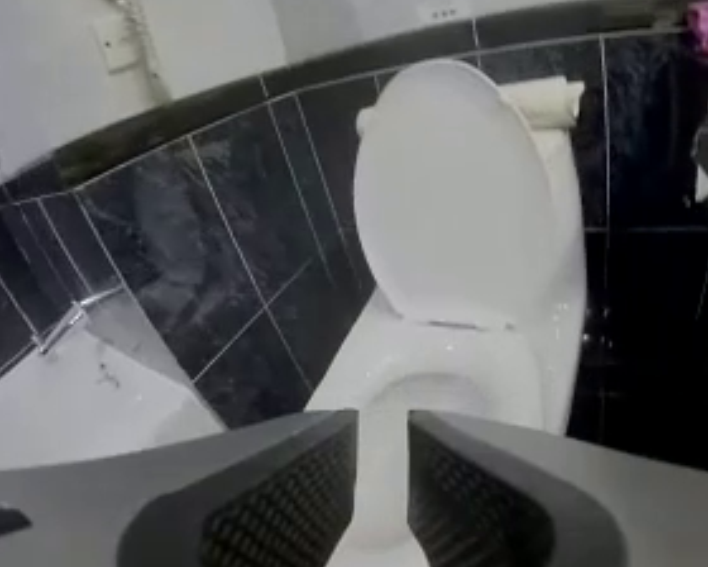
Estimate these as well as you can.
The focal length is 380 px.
Is the separation between point [299, 380] and the camera under 40 centimeters? Return a boolean.

False

What's farther from the viewpoint: point [372, 322] or point [605, 482]? Tell me briefly.

Point [372, 322], I'd say.

Straight-line distance, point [299, 380] to point [59, 3]? A rough figure will do. Tell me briefly.

Around 93 centimeters, point to point.

which is deeper point [87, 173] or point [372, 3]
Tell me briefly.

Point [372, 3] is deeper.

